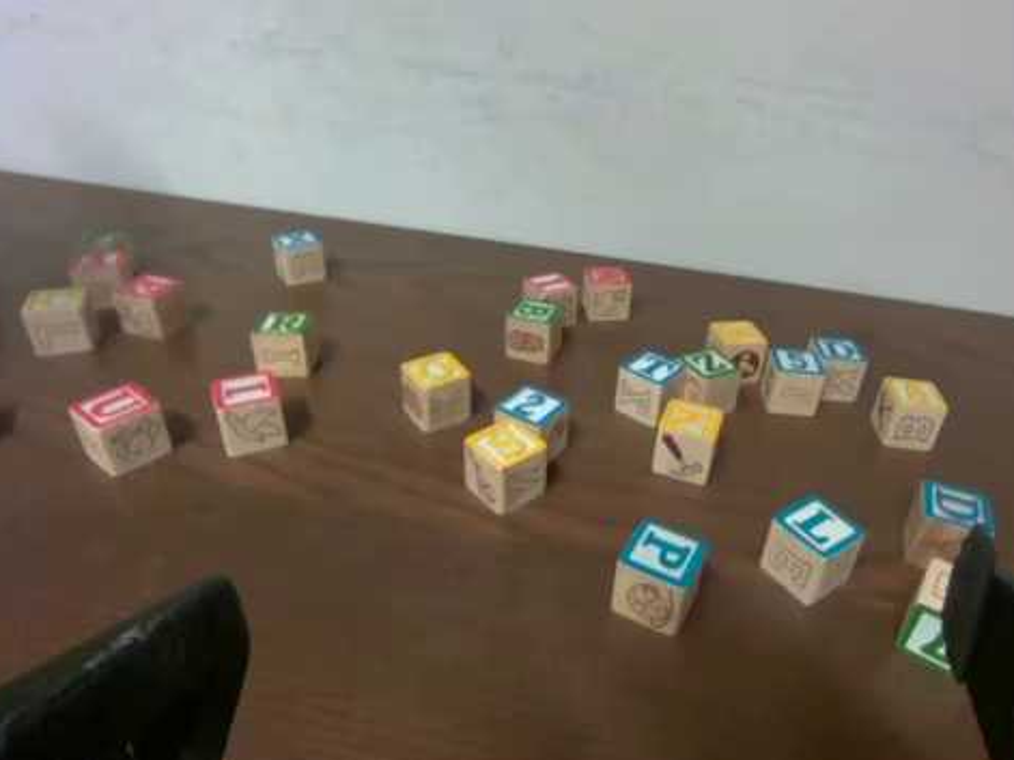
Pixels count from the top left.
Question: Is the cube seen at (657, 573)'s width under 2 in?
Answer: Yes.

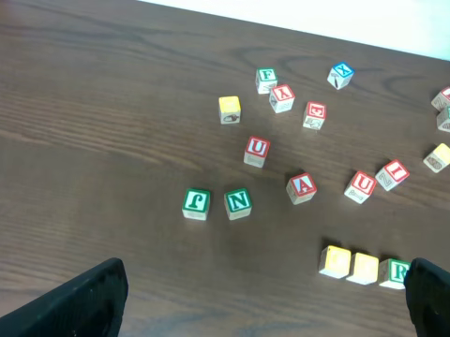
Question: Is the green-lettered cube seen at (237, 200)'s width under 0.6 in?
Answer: No.

